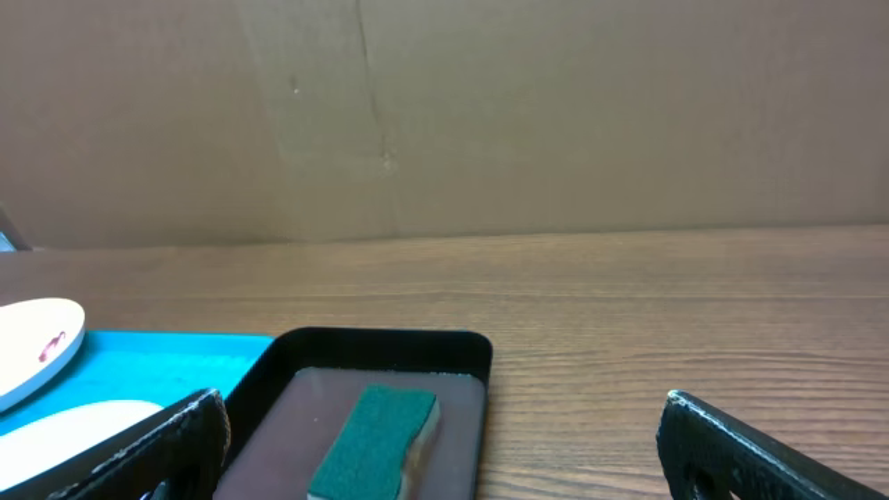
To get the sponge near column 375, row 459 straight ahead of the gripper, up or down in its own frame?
Down
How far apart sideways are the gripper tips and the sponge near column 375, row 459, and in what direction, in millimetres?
40 millimetres to the left
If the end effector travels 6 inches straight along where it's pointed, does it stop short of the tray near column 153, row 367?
Yes
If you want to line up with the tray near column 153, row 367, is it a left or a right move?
Left
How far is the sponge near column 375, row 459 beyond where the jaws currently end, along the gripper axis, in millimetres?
123 millimetres
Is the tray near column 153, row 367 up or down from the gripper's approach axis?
Down
